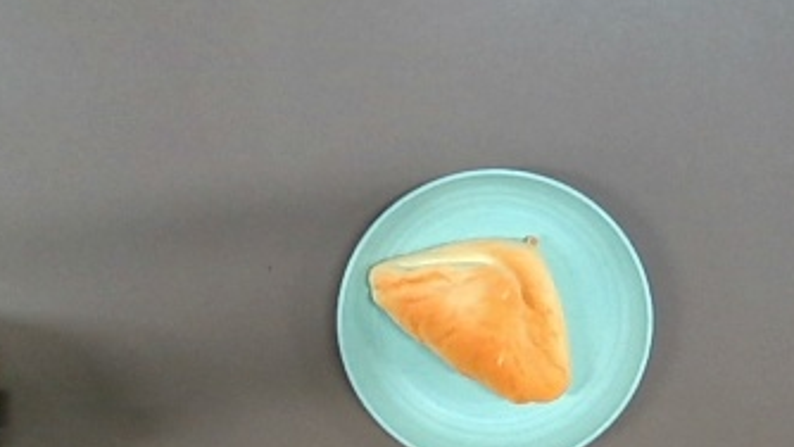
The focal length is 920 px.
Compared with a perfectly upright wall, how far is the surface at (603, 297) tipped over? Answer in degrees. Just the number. 87
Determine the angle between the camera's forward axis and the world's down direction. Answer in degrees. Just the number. 11
